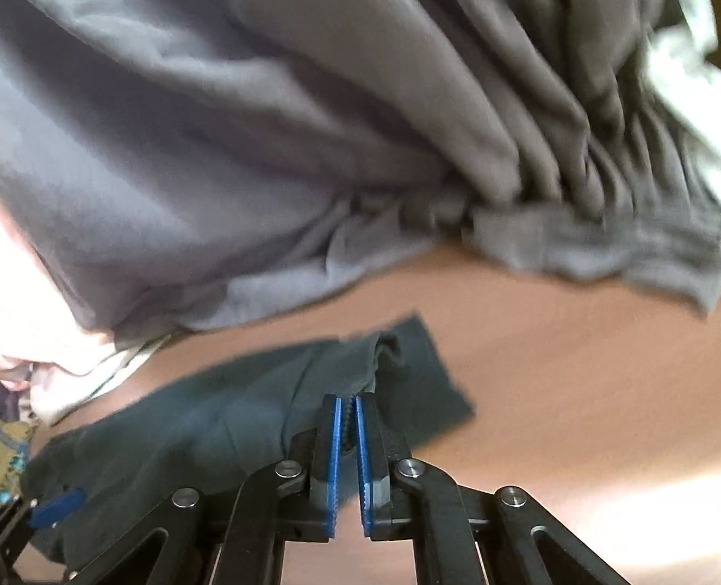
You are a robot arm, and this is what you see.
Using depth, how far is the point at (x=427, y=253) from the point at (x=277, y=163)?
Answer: About 16.1 centimeters.
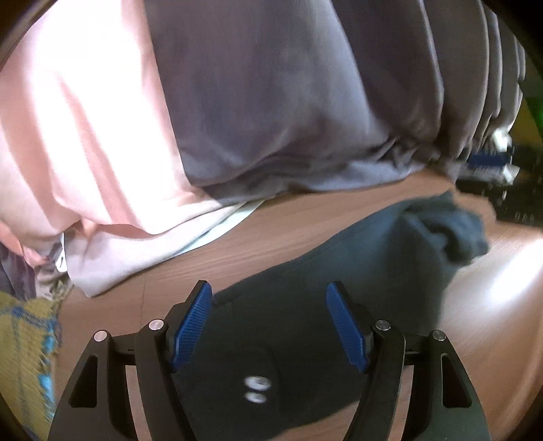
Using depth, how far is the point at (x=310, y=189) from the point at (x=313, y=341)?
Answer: About 25.3 centimeters.
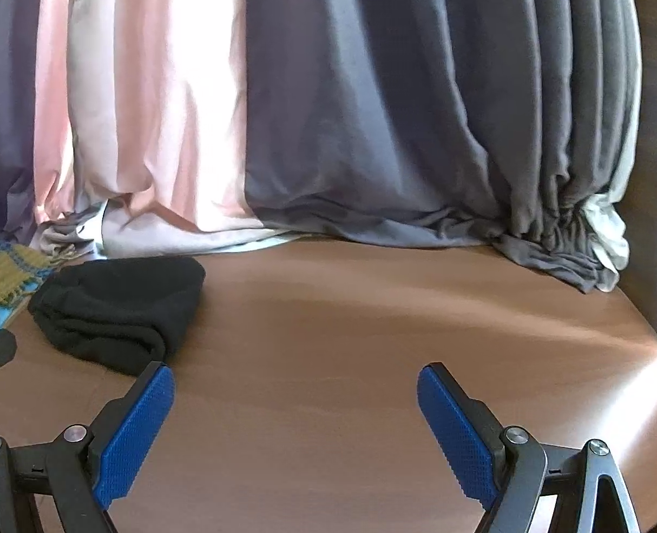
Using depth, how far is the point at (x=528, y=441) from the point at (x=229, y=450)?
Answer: About 29.9 centimeters.
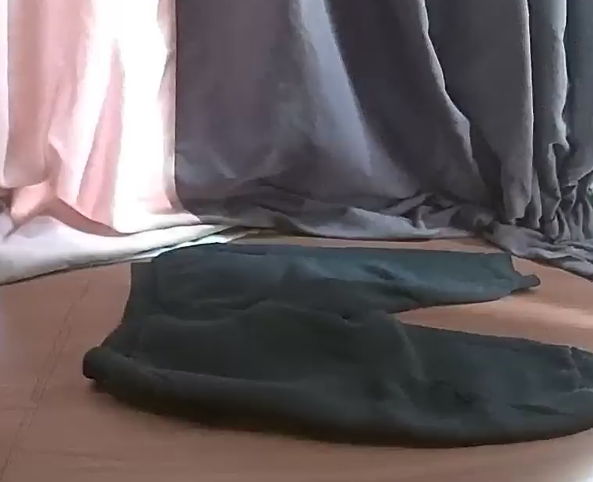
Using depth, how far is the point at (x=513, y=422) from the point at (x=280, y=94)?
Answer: About 47.5 centimeters.
